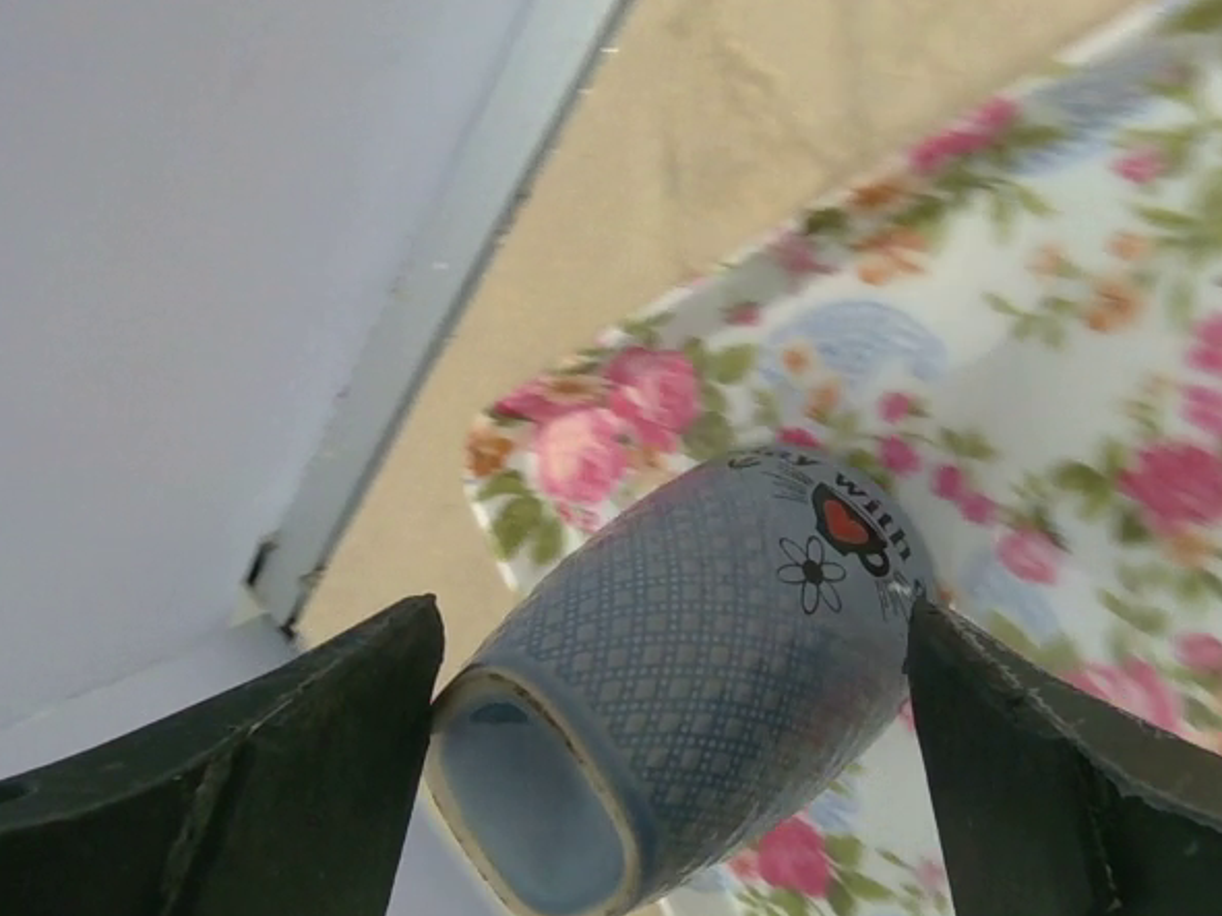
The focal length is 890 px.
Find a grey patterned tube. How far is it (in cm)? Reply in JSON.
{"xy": [722, 592], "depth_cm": 14.2}
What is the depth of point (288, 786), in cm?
9.3
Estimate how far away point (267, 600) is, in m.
0.362
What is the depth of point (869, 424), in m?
0.182
